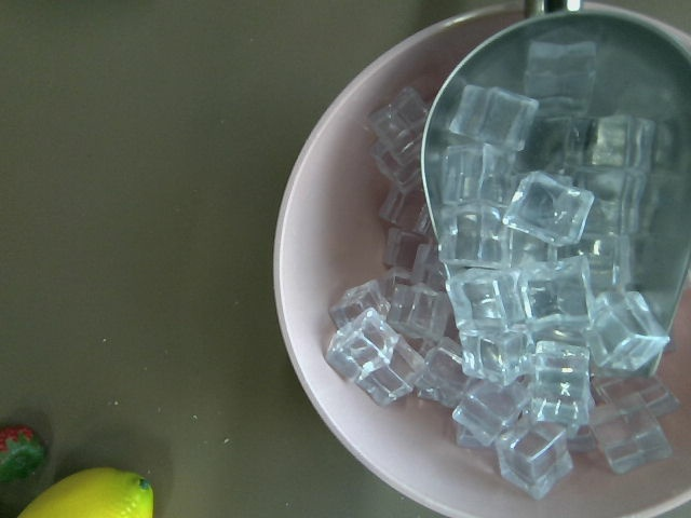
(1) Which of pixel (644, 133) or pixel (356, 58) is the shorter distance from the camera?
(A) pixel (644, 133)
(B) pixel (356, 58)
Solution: A
